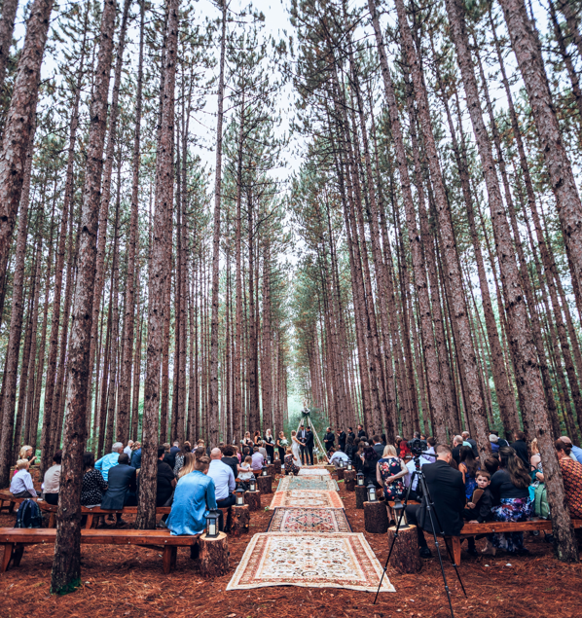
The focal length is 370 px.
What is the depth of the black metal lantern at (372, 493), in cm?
701.6
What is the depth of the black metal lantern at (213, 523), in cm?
476.2
